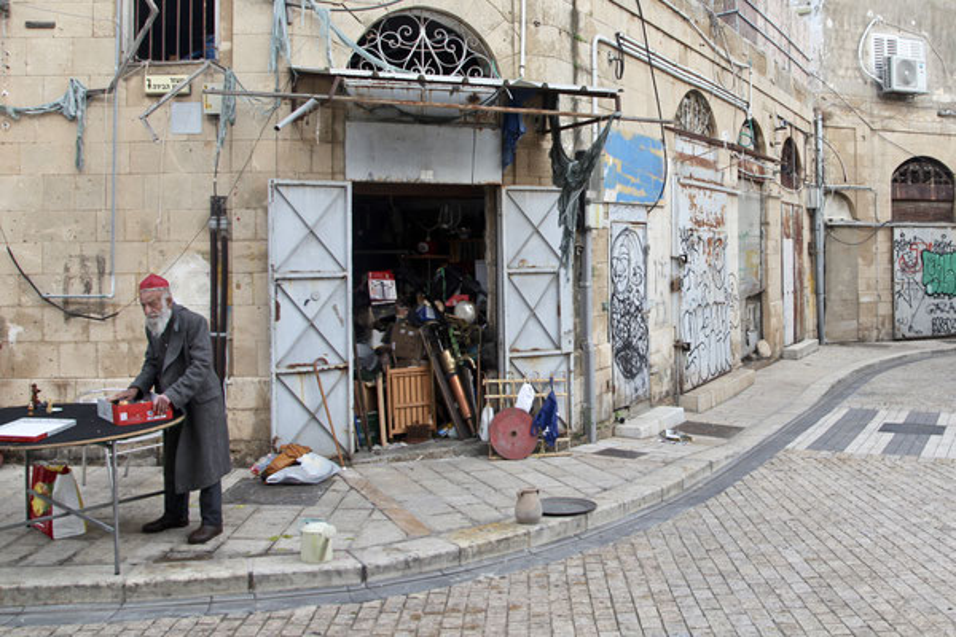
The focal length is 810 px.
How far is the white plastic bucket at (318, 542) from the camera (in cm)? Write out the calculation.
Edge pixels: (318, 521), (318, 563)
Physical span: about 28.0 cm
Span in pixels = 563 - 521 = 42 px
Depth = focal length * physical span / span in pixels = 810 * 28.0 / 42 = 540.0 cm
